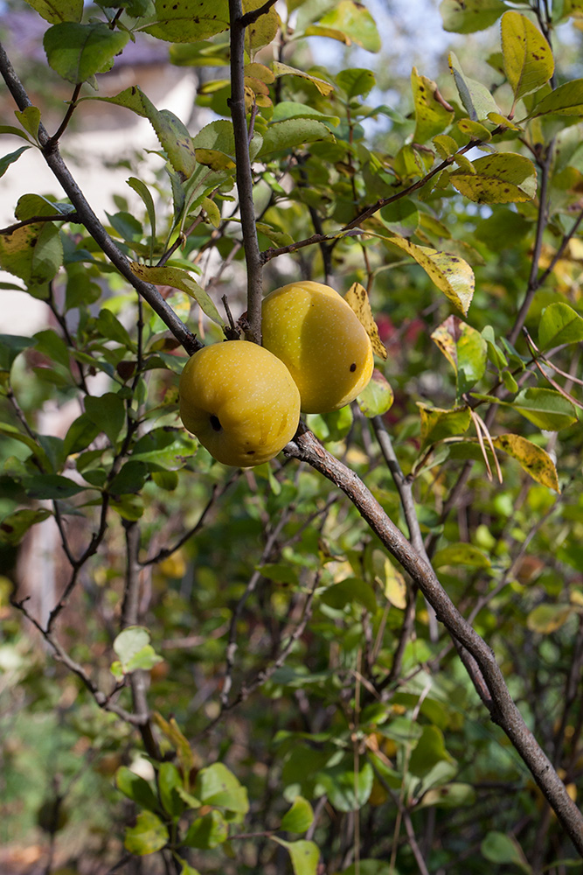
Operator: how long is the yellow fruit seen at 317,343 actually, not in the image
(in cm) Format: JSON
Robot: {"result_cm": 5.2}
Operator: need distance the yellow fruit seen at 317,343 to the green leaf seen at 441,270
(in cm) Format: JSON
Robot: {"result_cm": 6.2}
